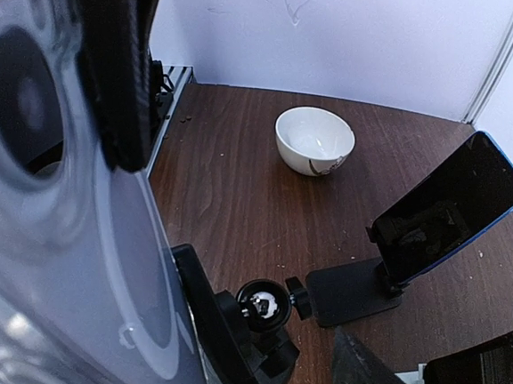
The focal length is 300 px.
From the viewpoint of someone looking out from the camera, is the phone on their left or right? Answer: right
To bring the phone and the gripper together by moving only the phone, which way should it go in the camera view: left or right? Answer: left
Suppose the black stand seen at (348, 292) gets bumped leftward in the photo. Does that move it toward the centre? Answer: yes
